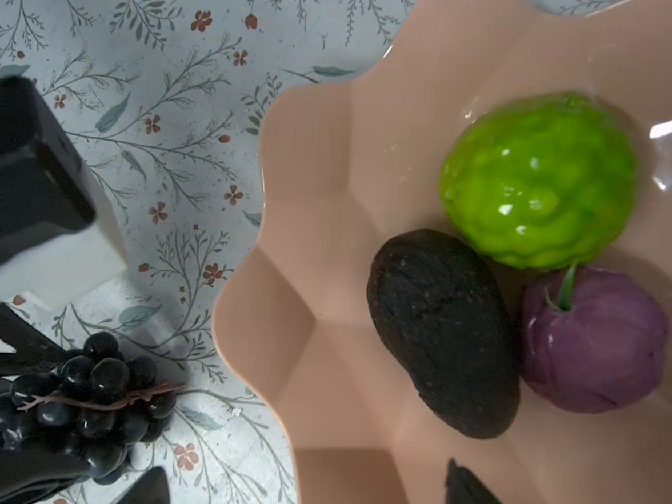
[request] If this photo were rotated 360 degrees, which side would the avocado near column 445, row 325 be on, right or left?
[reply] right
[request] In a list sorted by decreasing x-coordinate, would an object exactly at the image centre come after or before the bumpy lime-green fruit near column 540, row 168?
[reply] after
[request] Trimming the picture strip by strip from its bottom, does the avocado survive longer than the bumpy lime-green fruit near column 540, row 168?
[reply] no
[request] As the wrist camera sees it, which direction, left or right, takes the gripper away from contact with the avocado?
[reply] left
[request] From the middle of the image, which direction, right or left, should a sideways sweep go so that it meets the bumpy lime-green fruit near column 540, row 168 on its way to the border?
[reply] right
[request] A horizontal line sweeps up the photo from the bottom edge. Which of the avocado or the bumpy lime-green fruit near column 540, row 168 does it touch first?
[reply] the avocado
